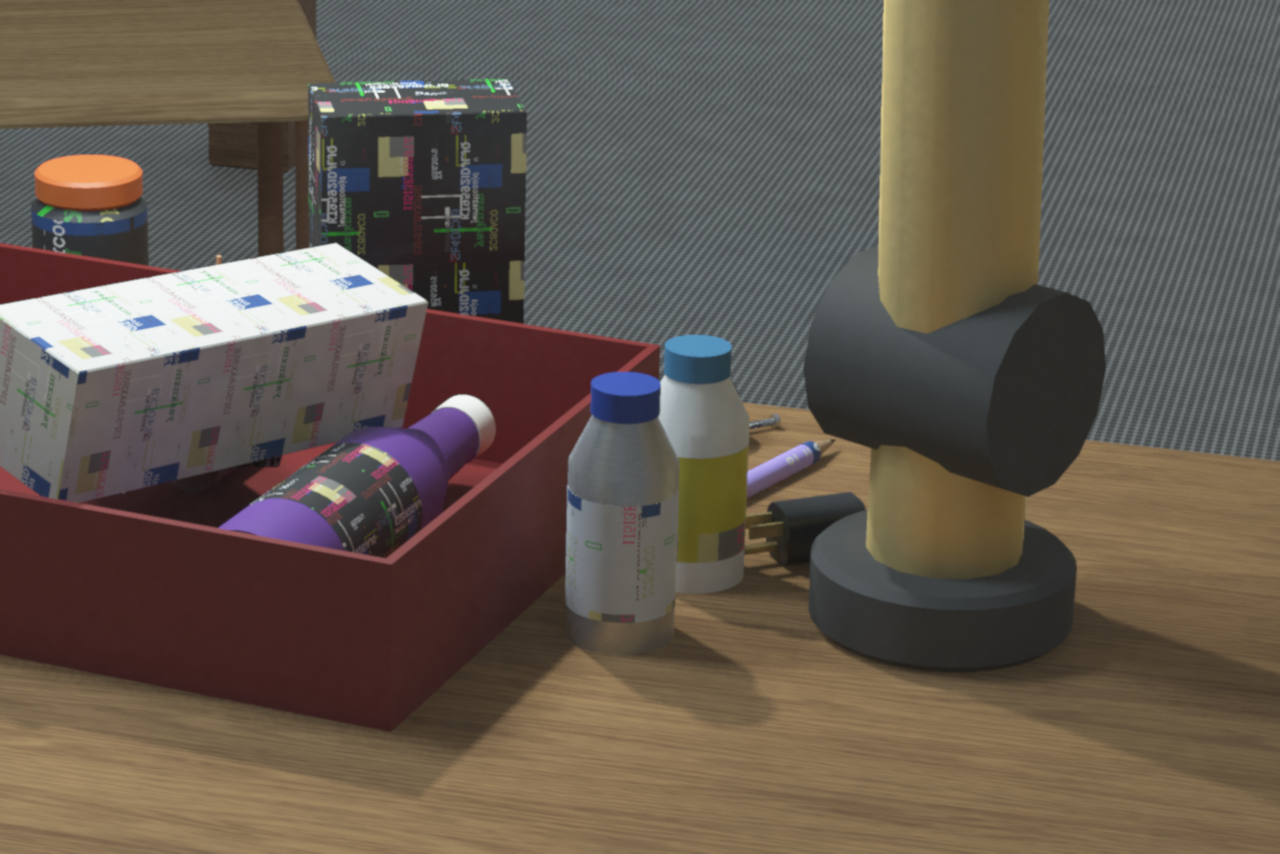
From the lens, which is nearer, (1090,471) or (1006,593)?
(1006,593)

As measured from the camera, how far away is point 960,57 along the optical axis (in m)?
1.503

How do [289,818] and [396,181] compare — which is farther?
[396,181]

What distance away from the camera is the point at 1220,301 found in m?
4.471

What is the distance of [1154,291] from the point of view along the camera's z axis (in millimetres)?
4501

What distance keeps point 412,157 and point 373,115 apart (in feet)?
0.095

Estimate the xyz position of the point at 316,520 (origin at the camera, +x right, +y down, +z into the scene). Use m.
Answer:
(-0.139, 0.040, 1.572)

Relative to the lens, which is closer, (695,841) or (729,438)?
(695,841)

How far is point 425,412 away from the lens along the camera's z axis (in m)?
1.801

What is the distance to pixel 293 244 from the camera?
180.56 inches

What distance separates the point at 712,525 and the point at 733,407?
54mm

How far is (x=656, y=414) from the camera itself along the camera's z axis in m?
1.570

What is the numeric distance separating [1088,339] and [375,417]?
0.339 meters

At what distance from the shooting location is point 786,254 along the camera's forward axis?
181.17 inches

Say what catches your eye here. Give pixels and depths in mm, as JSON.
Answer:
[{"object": "box", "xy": [201, 370], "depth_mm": 1596}]

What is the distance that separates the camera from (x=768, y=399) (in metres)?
4.100

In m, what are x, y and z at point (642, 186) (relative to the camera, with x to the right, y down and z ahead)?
(0.003, -0.319, 4.863)

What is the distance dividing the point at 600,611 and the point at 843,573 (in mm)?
107
